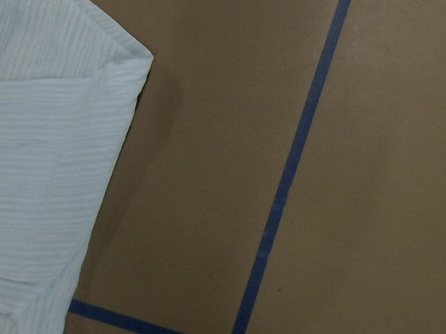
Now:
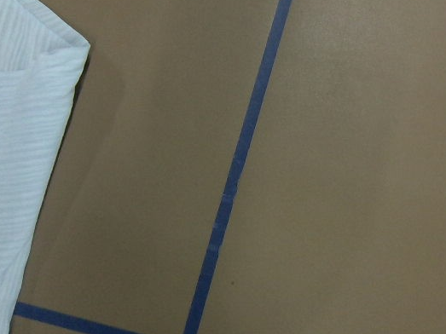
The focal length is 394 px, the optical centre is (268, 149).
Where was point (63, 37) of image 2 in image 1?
[127, 48]
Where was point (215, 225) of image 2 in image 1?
[264, 233]
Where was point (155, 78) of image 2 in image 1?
[212, 90]
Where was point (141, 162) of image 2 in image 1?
[196, 169]
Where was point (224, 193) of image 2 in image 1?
[274, 203]
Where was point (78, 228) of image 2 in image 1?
[134, 231]
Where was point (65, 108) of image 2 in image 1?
[128, 115]
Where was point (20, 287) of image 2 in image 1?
[76, 286]
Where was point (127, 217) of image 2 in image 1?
[181, 222]
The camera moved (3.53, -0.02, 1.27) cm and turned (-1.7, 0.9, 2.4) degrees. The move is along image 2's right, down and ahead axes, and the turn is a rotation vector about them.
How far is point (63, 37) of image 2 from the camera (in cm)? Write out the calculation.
Same point in image 1: (127, 48)
Lens distortion: small
Without the rotation = (127, 48) rotated by (1.7, -0.9, -2.4) degrees = (114, 41)
Disparity in x = 114 - 63 = 51 px
Pixels from centre = 114 - 268 = -154 px
Depth = (focal length × move right - pixels from centre × move ahead) / disparity = (394 × 3.53 - (-154) × 1.27) / 51 = (1390.82 - (-195.58)) / 51 = 1586.4 / 51 = 31.1 cm
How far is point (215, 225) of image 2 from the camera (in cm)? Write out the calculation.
Same point in image 1: (264, 233)
Lens distortion: small
Without the rotation = (264, 233) rotated by (1.7, -0.9, -2.4) degrees = (261, 221)
Disparity in x = 261 - 215 = 46 px
Pixels from centre = 261 - 268 = -7 px
Depth = (focal length × move right - pixels from centre × move ahead) / disparity = (394 × 3.53 - (-7) × 1.27) / 46 = (1390.82 - (-8.89)) / 46 = 1399.71 / 46 = 30.4 cm
